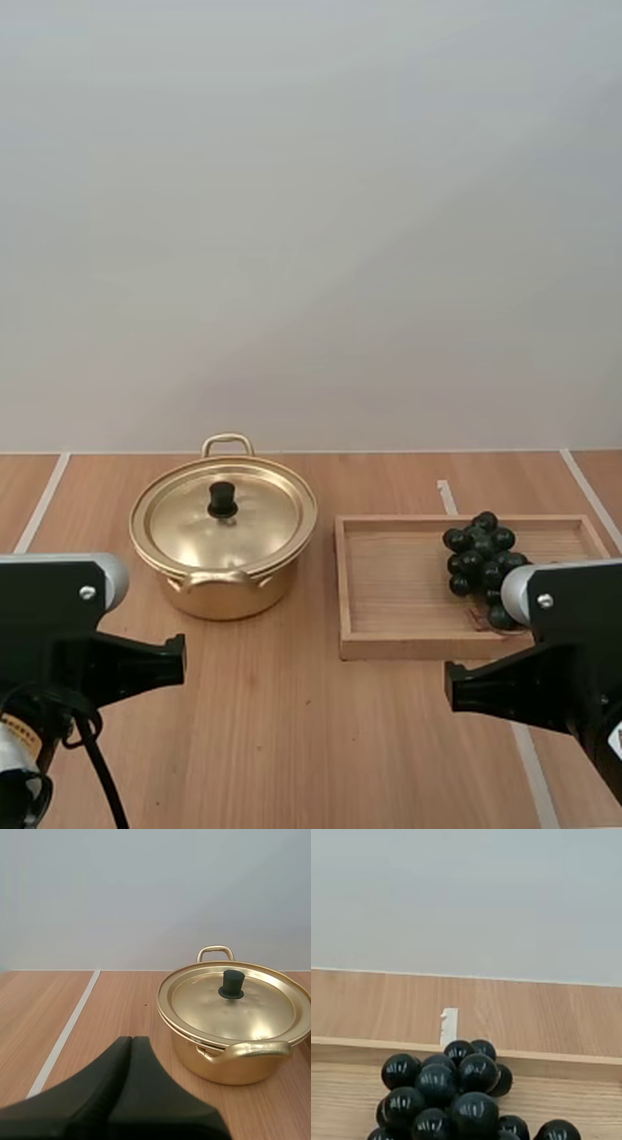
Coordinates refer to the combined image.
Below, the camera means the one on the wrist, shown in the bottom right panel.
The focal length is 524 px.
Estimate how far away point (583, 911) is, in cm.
44.8
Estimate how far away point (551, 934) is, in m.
0.461
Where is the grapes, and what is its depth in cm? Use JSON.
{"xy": [463, 1125], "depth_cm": 22.6}
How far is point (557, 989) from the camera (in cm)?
47.5
